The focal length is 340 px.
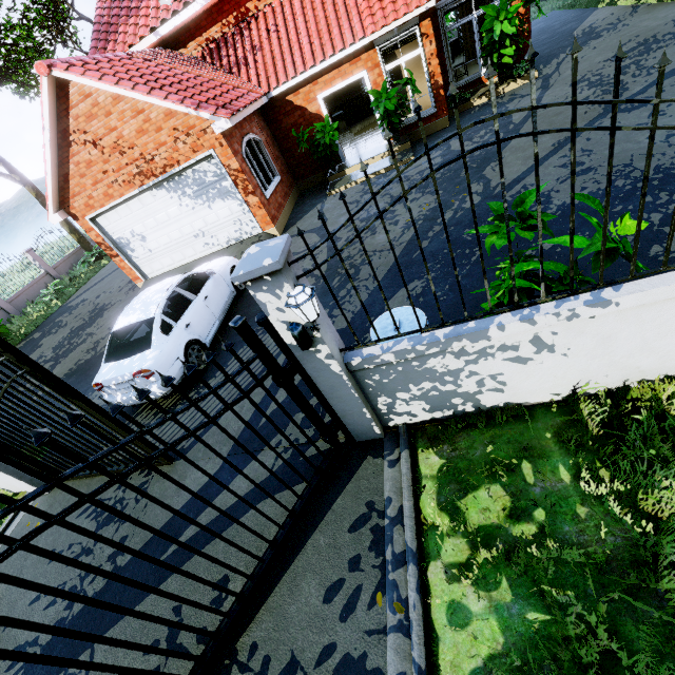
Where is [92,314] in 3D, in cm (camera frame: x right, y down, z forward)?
(-963, -89, 1325)

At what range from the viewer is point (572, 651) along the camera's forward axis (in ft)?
7.54

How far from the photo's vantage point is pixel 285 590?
10.8 feet

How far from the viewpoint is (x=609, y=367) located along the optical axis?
3.14 metres

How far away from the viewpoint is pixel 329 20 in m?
10.6

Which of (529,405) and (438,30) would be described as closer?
(529,405)

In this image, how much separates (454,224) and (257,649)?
7.08 meters

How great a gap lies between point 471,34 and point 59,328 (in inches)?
888

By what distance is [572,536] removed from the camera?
272 centimetres

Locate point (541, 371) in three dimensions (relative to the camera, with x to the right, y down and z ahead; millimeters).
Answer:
(1965, 330, 3250)

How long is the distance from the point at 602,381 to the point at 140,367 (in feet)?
21.0

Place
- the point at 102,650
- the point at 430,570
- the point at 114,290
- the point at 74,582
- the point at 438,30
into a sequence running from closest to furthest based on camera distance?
1. the point at 430,570
2. the point at 102,650
3. the point at 74,582
4. the point at 438,30
5. the point at 114,290

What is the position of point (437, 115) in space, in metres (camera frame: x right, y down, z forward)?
(3.37, -7.51, 11.42)

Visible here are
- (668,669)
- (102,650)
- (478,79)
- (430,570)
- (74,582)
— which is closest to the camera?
(668,669)

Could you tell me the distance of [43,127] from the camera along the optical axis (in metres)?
8.86

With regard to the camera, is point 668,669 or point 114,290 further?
point 114,290

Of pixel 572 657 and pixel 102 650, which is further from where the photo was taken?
pixel 102 650

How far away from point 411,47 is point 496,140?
13468 mm

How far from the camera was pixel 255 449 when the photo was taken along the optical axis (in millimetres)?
4707

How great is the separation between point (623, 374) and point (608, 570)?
1.69 meters

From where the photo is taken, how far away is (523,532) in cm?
286

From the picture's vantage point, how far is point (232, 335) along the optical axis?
7.33m

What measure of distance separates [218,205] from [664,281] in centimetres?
1045
